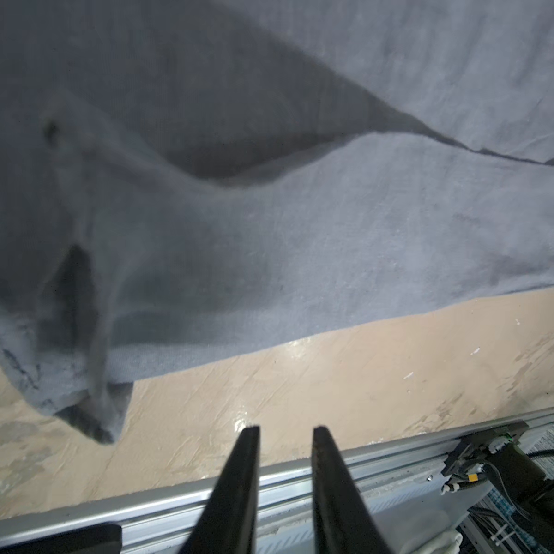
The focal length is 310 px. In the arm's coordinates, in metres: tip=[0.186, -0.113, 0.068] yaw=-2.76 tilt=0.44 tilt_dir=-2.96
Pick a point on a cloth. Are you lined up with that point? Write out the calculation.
Cloth: pixel (464, 143)
Going straight down, the gripper lands at: (236, 342)
Gap right in the image ≈ 0.107 m
Gap up in the image ≈ 0.066 m
Image right, in the arm's axes = (cos(yaw), sin(yaw)) = (cos(-2.76), sin(-2.76)) = (-0.928, -0.372)
Image up, in the arm's axes = (-sin(yaw), cos(yaw)) = (0.372, -0.928)
Move = gap right × image right + gap up × image up = 0.107 × (-0.928, -0.372) + 0.066 × (0.372, -0.928) = (-0.075, -0.101) m
New position = tip + move = (0.186, -0.113) + (-0.075, -0.101) = (0.111, -0.214) m
Length of the move = √((-0.075)² + (-0.101)²) = 0.126 m
Lined up (within 0.02 m)? 0.126 ≥ 0.02, so no
